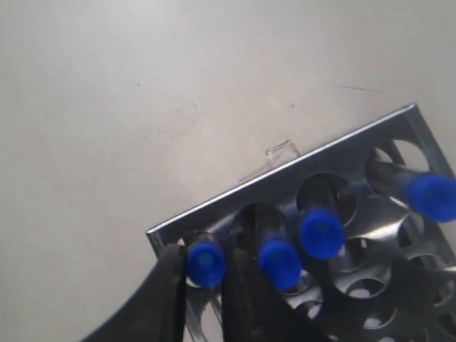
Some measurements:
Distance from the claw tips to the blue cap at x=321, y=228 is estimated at 39 mm.
